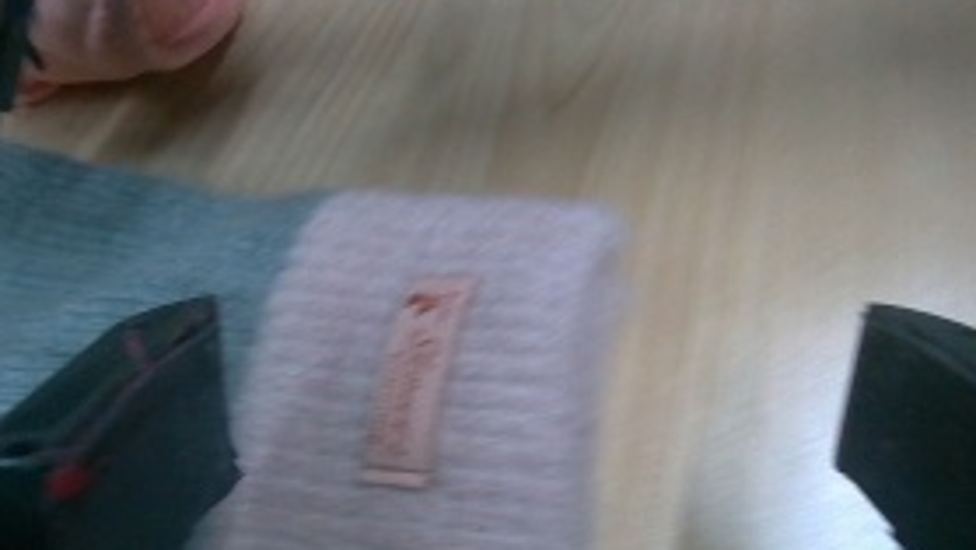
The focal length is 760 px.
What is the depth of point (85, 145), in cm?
19.9
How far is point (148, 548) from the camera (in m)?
0.08
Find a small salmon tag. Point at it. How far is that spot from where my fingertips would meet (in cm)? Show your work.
Where the fingertips would meet: at (530, 366), depth: about 11.4 cm
Small salmon tag: at (432, 317), depth: about 13.4 cm
Ahead = object depth - fingertip depth = 13.4 - 11.4 = 2.0 cm
Right of the fingertips: about -1.5 cm
Down from the fingertips: about -0.7 cm
Total distance = sqrt(ahead^2 + right^2 + down^2) = sqrt(2.0^2 + (-1.5)^2 + (-0.7)^2) = 2.6 cm
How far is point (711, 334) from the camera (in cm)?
14.7
